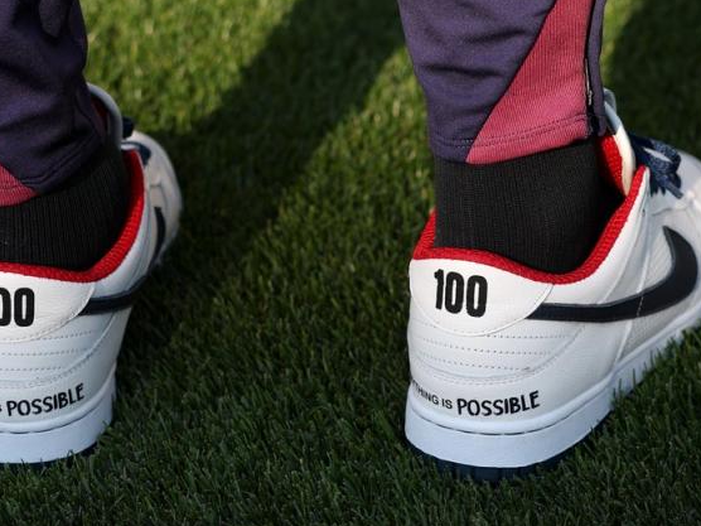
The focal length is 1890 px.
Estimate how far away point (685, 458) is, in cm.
86.8
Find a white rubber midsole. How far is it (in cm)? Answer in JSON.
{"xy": [555, 423], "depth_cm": 88.4}
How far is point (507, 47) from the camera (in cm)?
81.2
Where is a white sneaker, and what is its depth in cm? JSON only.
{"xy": [564, 326], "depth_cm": 87.2}
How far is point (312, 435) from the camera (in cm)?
89.6
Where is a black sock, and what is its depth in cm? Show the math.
Location: (527, 206)
Edges: (438, 208), (620, 202)
Size in pixels = √((620 - 438)² + (208 - 202)²) = 182 px
Actual size ≈ 8.5 cm
Distance = focal length × actual size / size in pixels = 1890 × 8.5 / 182 = 88.3 cm
